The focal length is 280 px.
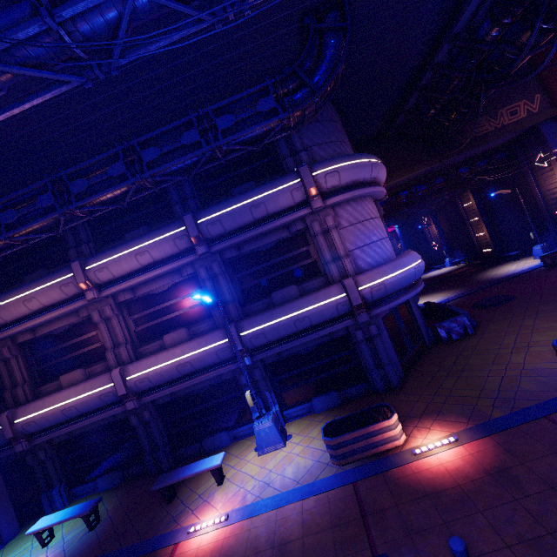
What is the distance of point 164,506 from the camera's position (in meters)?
9.22

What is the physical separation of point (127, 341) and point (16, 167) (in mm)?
7489

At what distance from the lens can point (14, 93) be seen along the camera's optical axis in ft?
24.1

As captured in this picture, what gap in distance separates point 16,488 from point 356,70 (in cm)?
2370

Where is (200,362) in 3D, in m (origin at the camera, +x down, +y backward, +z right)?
(3.28, -10.88, -3.04)

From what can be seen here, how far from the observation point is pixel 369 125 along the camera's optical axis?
1731 centimetres

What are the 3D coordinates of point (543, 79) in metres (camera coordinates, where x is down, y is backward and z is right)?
(-13.12, -18.38, 17.48)

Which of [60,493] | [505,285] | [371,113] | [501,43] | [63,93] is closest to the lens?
[63,93]

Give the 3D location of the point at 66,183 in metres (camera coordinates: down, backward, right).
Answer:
(-3.05, -8.92, -6.79)

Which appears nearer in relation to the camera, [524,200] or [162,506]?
[162,506]

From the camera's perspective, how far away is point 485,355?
1080 centimetres

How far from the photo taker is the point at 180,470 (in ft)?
31.6

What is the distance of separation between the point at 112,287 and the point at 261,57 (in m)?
10.1

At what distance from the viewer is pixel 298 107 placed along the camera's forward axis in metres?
8.21

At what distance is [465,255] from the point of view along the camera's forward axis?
3334 centimetres

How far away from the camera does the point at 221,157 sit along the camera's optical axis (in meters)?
9.30

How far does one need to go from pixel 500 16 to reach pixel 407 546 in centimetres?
1641

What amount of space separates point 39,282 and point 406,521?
567 inches

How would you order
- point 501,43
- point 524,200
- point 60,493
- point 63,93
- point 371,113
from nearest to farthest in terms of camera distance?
point 63,93
point 501,43
point 60,493
point 371,113
point 524,200

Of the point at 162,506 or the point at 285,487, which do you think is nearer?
the point at 285,487

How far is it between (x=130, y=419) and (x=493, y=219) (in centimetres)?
3320

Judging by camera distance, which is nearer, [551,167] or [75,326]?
[75,326]

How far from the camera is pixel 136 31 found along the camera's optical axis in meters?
7.03
